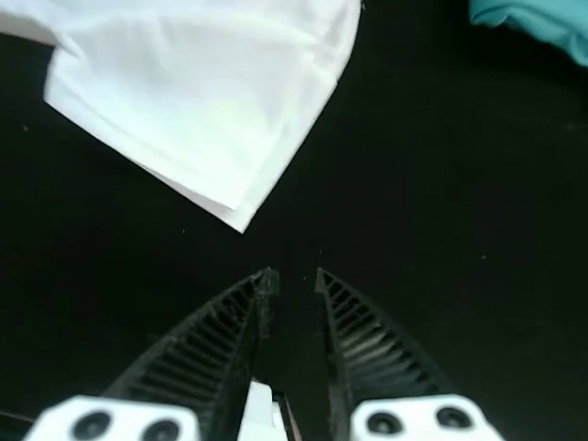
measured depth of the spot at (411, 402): 0.078 metres
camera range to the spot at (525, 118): 0.264 metres
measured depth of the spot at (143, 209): 0.246 metres
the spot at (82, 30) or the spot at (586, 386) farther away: The spot at (586, 386)
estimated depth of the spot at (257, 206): 0.251 metres
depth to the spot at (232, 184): 0.248 metres
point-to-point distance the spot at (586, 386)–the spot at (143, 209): 0.299 metres
